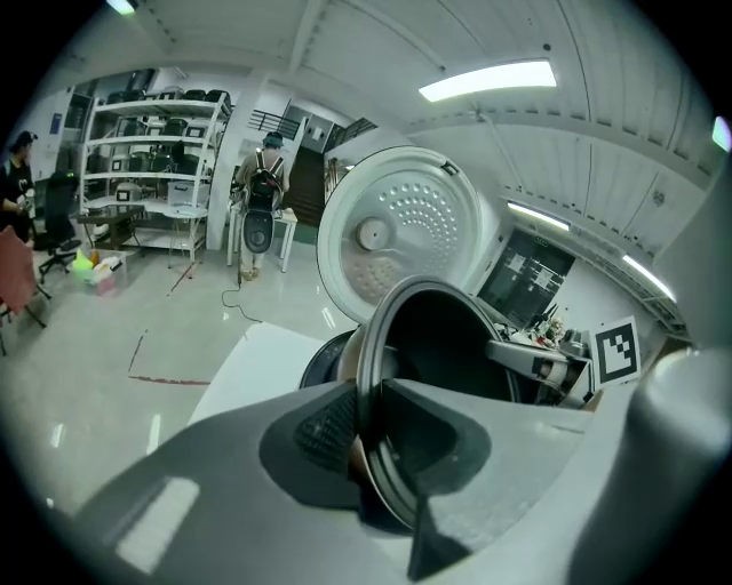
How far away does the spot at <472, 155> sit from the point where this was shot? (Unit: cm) About 219.8 cm.
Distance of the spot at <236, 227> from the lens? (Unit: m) I'd estimate 1.779 m.
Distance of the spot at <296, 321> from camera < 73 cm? No
